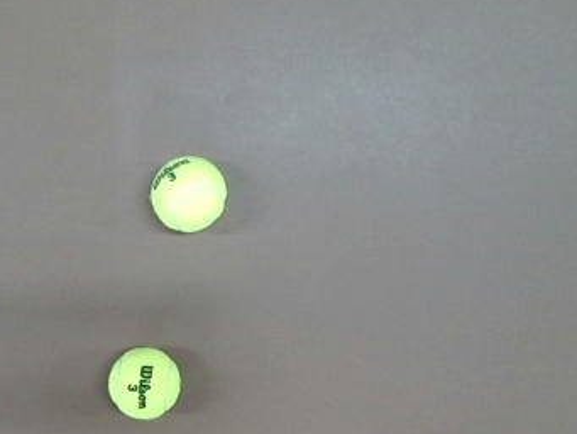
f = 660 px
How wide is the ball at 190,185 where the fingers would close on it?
approx. 66 millimetres
